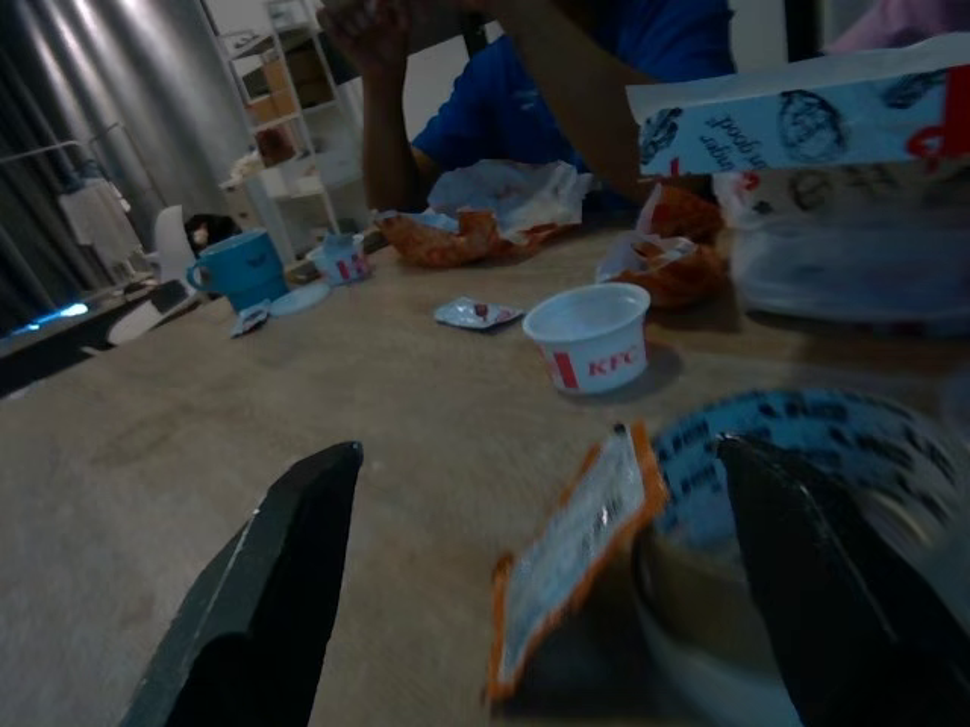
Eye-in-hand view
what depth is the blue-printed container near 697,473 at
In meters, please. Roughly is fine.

It's 0.19 meters away.

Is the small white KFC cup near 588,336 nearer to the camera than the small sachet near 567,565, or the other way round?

The small sachet, I think.

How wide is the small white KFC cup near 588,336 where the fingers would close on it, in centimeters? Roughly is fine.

roughly 6 centimeters

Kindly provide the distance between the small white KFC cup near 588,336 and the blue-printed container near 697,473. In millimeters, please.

About 131 millimeters, straight-line.

